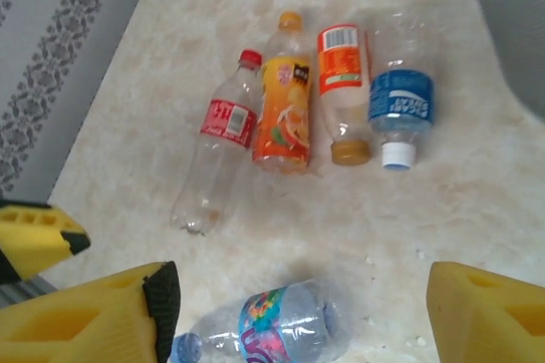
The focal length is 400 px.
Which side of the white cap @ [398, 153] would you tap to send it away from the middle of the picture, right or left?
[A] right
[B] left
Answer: [B]
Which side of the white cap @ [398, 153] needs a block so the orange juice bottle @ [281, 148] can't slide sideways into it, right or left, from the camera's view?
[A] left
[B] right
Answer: [A]
